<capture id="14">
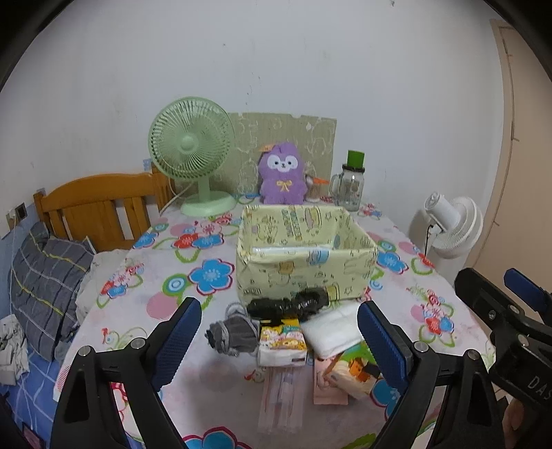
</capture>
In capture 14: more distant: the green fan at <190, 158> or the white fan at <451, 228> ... The white fan
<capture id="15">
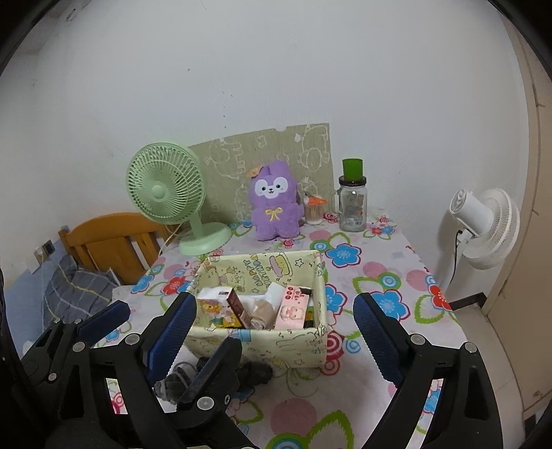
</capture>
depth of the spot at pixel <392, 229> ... 52.0 cm
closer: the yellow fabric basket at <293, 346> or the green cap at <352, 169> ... The yellow fabric basket
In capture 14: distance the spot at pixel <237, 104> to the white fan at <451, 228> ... 92.6 cm
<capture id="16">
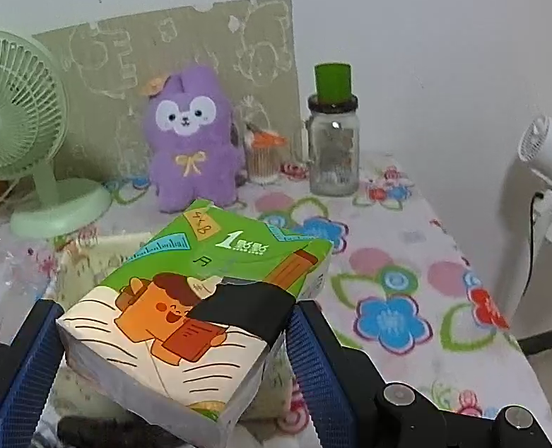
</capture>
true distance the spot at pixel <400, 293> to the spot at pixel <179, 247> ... 38.2 cm
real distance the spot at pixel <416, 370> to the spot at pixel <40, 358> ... 35.7 cm
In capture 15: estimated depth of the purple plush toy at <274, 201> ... 55.6 cm
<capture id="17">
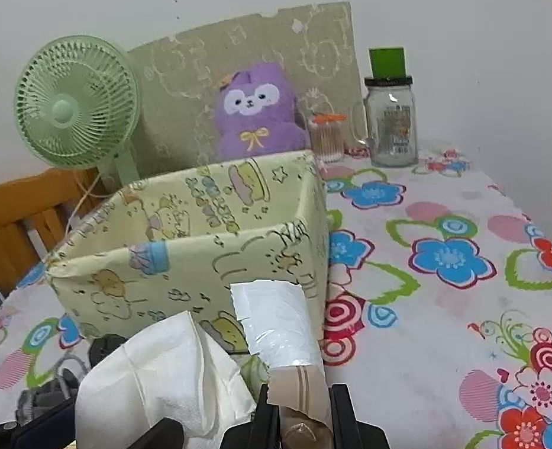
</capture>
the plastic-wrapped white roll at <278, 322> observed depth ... 12.7 cm
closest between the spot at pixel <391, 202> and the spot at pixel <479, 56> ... The spot at pixel <391, 202>
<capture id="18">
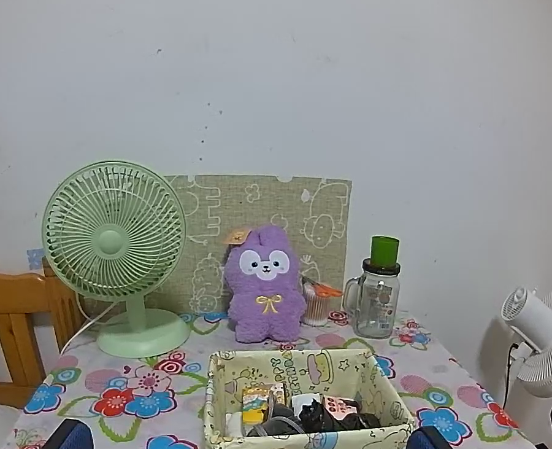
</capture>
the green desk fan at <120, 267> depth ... 51.3 cm
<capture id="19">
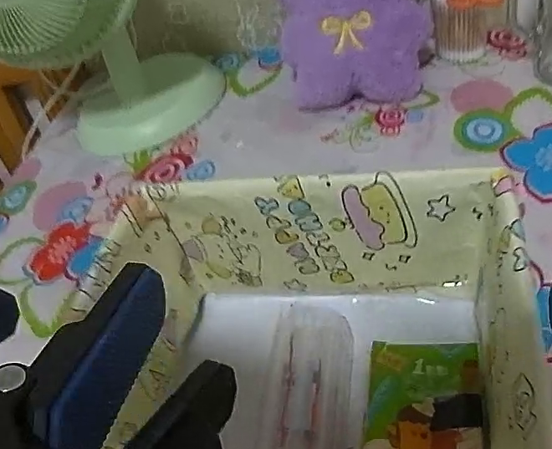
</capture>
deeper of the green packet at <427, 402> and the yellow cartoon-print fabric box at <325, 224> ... The yellow cartoon-print fabric box
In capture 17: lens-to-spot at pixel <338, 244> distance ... 36.6 cm
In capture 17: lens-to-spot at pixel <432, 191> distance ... 44.7 cm
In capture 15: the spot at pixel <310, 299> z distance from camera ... 33.9 cm
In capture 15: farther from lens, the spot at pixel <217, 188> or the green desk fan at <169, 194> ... The spot at pixel <217, 188>
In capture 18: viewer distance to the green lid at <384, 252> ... 67.4 cm
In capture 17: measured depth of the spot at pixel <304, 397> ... 9.6 cm
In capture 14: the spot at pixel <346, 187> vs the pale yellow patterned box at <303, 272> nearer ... The pale yellow patterned box at <303, 272>
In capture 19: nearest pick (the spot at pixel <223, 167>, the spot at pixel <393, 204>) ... The spot at pixel <393, 204>
